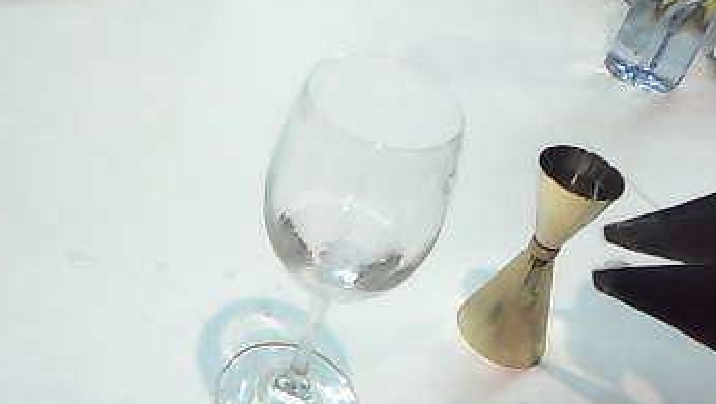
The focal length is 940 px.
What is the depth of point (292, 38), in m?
0.782
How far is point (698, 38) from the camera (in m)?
0.776
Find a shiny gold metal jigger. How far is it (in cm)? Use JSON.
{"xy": [503, 318], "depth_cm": 53.4}
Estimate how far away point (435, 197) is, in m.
0.372
